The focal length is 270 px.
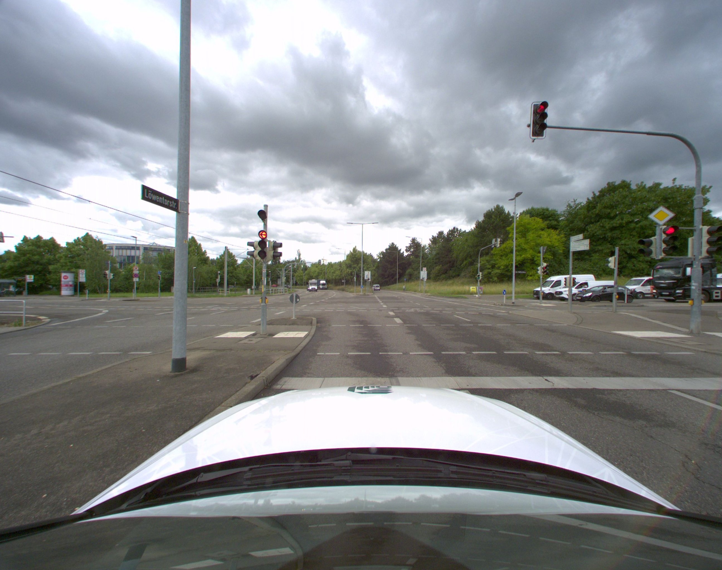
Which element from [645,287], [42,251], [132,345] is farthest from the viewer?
[42,251]

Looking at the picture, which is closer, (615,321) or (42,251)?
(615,321)

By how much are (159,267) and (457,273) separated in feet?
204

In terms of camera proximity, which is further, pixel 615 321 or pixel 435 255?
pixel 435 255

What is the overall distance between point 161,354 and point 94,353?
2066 mm

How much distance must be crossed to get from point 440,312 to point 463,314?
1.29 metres

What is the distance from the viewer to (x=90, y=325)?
11.1 m

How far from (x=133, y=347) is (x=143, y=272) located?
50492 millimetres

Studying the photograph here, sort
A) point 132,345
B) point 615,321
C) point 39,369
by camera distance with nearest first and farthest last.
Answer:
1. point 39,369
2. point 132,345
3. point 615,321

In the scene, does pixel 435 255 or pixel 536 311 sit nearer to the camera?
pixel 536 311

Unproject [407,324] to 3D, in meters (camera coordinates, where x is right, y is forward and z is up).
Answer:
(1.58, 10.20, -1.53)

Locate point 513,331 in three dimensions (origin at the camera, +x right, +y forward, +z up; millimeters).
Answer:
(4760, 8697, -1524)

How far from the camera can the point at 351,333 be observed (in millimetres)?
8457

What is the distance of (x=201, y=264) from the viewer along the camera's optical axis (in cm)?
5192

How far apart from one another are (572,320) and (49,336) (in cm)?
1854

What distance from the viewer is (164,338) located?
7.94 metres

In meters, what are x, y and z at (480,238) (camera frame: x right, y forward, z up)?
(22.79, 53.86, 8.84)

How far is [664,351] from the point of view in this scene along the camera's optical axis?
6.01 meters

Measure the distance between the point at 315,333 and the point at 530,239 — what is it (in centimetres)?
4683

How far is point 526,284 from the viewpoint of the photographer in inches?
1698

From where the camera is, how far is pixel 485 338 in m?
7.58

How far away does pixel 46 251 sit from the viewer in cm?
5412

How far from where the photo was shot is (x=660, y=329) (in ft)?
28.3
